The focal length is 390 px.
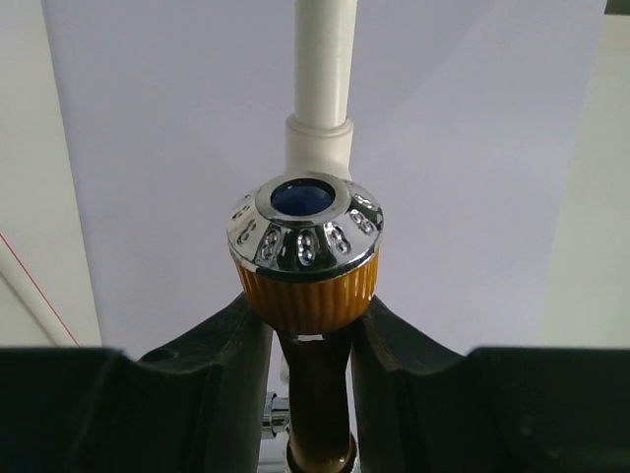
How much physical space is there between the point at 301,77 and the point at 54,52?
637mm

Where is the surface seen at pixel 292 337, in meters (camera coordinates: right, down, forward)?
(-0.006, 0.027, 0.103)

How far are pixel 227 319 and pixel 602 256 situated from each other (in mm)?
1013

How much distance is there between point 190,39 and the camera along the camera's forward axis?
615 mm

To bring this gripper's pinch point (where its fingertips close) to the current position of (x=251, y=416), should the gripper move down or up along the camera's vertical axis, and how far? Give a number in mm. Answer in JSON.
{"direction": "down", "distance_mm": 22}

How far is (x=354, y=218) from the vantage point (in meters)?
0.096

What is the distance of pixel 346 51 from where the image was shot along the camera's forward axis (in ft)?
0.516

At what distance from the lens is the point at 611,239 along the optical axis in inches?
33.25

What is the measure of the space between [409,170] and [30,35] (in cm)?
62.0

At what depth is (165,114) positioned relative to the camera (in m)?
0.648

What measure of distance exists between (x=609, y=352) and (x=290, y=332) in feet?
0.250

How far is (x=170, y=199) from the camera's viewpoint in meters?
0.694

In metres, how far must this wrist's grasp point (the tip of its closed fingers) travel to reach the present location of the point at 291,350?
0.044

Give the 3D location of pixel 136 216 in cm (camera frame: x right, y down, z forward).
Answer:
(-32.7, -3.6, 69.8)

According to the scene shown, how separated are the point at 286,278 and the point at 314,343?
0.081 feet

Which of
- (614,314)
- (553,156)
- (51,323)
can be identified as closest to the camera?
(51,323)

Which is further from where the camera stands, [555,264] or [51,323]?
[555,264]

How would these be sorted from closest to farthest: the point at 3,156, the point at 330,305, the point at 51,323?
the point at 330,305 → the point at 3,156 → the point at 51,323

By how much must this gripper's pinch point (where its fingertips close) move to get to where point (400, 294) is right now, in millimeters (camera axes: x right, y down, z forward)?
(170, 98, 619)

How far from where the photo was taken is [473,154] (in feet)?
2.257

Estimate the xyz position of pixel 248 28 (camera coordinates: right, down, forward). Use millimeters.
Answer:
(-110, -336, 618)

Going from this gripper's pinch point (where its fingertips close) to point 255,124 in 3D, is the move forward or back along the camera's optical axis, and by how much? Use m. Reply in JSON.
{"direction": "forward", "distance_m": 0.518}

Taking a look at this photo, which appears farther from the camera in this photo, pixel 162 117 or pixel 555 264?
pixel 555 264

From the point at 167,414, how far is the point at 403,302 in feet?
2.499

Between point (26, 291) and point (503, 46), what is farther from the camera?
point (503, 46)

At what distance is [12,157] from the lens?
50.9 centimetres

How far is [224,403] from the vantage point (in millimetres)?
60
